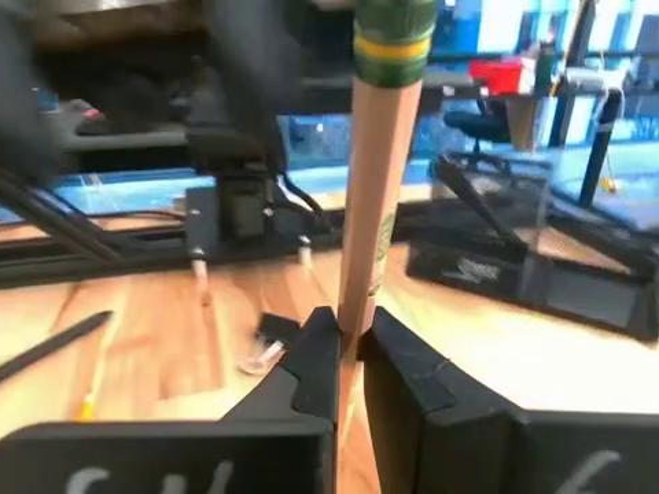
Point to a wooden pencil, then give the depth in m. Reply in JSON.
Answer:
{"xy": [372, 180], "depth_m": 0.070}

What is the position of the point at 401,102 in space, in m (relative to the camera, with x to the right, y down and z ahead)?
(0.010, -0.020, 0.061)

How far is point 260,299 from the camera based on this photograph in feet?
1.277

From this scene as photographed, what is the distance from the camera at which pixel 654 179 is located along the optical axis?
10.915 feet

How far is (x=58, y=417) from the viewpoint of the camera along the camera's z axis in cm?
26.5

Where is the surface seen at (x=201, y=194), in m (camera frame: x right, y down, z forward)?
(-0.161, -0.066, 0.551)

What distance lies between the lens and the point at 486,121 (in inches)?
122.52

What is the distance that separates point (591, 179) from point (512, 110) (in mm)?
660

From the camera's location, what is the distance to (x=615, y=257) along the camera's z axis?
1.488 feet

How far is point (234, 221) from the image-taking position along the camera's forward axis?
442 mm

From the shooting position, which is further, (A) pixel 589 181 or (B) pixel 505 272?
(A) pixel 589 181

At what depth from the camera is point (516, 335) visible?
352 millimetres

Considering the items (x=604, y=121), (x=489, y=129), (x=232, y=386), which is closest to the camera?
(x=232, y=386)

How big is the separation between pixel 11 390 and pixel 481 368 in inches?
12.51

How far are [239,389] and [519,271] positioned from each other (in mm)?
249

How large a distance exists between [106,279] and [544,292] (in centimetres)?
39.6

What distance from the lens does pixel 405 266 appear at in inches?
17.08

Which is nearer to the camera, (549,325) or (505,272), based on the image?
(549,325)
